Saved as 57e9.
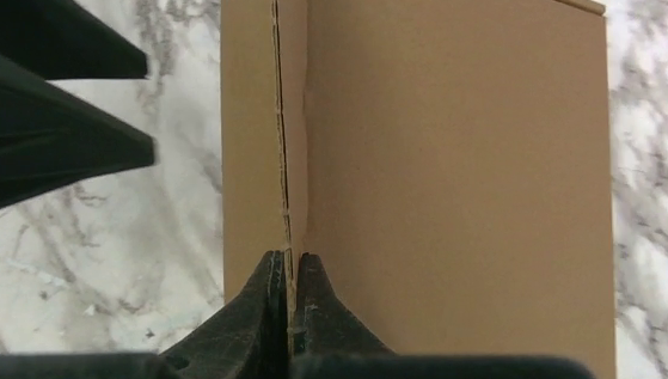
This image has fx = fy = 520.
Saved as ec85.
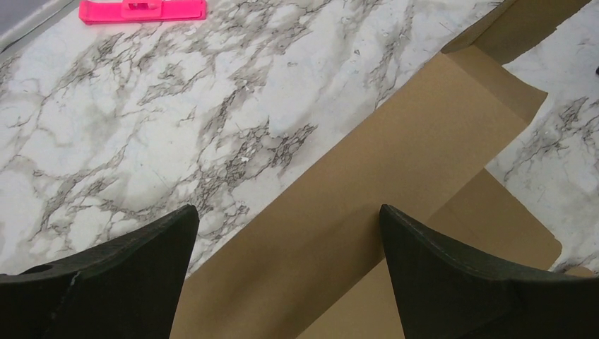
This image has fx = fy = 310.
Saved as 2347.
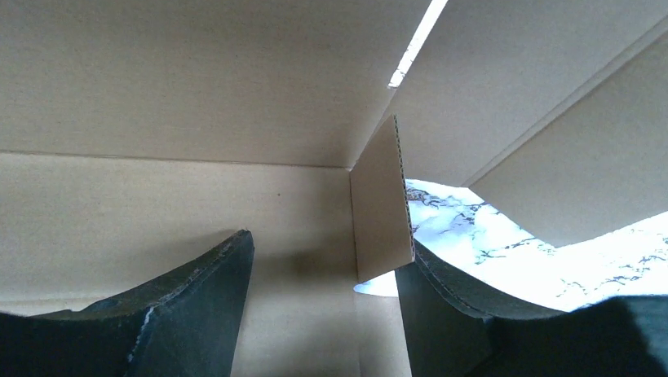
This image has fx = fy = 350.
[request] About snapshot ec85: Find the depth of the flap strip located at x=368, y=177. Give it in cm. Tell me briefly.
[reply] Roughly 15.5 cm from the viewpoint.
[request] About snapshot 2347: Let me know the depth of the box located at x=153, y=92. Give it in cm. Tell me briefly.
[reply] Depth: 11.5 cm.
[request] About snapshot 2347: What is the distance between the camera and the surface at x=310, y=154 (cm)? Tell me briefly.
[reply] About 15.8 cm from the camera.
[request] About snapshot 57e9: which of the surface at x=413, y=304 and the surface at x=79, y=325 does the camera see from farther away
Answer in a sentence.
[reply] The surface at x=79, y=325 is deeper.
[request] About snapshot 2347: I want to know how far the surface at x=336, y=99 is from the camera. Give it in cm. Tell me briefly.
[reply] Depth: 12.3 cm.
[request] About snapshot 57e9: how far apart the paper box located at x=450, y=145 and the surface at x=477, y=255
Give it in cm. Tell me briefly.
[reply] 4.1 cm or so.
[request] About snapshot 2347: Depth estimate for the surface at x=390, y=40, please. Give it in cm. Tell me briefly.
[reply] Depth: 9.9 cm.
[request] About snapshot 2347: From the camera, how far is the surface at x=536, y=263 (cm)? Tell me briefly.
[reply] Approximately 18.7 cm.
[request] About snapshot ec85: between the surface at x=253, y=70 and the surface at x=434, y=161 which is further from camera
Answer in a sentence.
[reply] The surface at x=253, y=70 is further.
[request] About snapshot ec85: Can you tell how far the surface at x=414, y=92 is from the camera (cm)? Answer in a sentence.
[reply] I'd estimate 16.1 cm.
